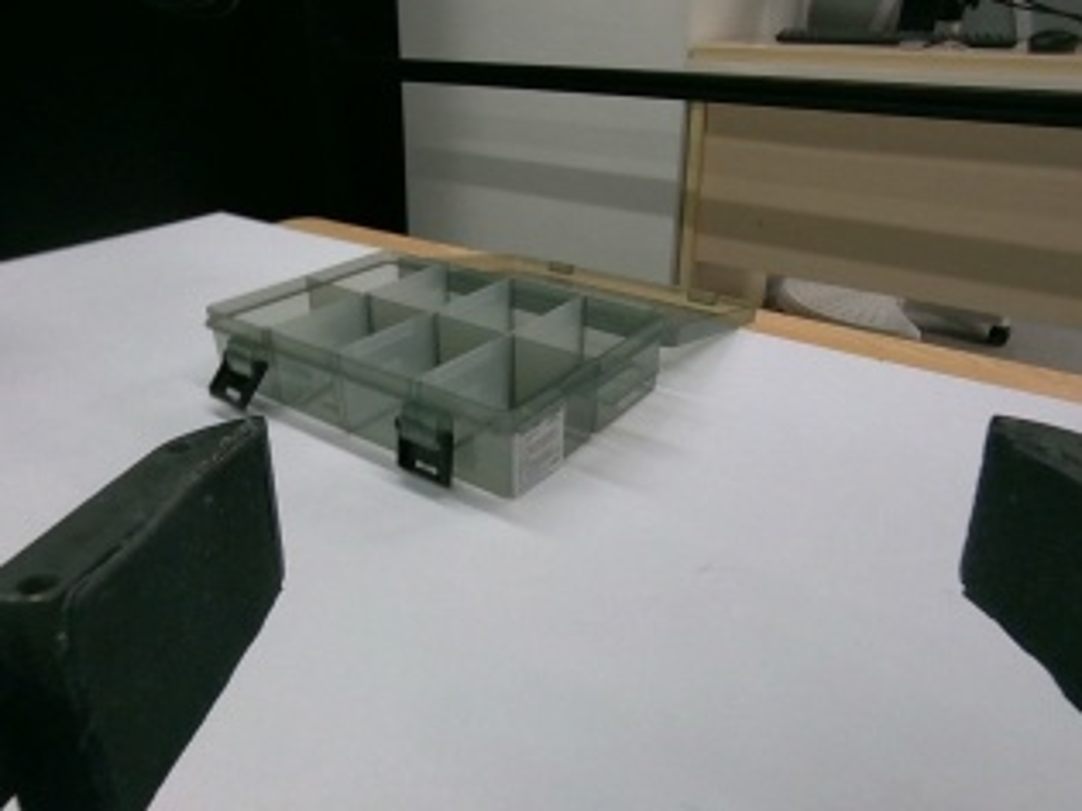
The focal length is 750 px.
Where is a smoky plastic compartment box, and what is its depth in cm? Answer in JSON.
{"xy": [472, 365], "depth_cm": 32.6}
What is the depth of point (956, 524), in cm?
28.5
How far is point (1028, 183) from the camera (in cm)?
116.3
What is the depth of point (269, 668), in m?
0.219
